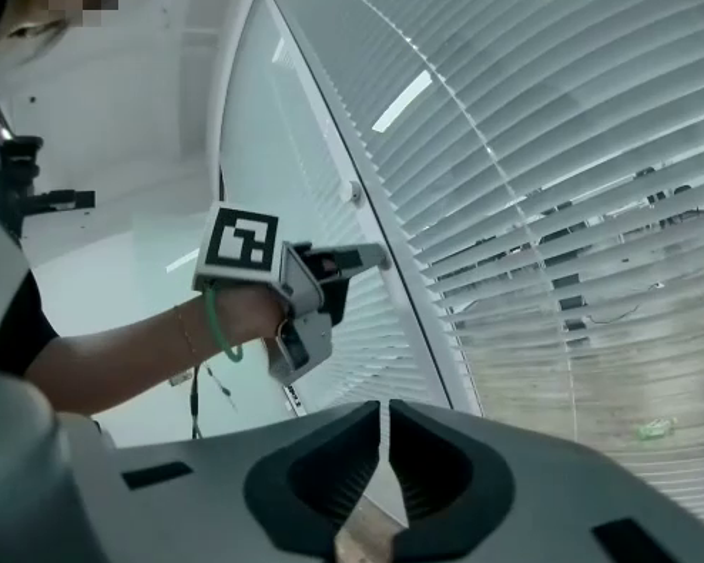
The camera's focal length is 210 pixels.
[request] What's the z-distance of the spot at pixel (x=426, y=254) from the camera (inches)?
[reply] 10.6 inches.
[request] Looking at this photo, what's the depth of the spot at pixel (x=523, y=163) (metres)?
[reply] 0.150 metres.
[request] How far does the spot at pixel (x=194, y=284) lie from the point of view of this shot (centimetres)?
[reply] 15.8 centimetres.
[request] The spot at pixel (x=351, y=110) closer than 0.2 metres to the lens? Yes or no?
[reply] No.
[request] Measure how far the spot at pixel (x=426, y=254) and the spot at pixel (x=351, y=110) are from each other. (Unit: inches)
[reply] 10.6 inches.
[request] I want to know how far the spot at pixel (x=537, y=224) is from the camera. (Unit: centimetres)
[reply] 15.4 centimetres.
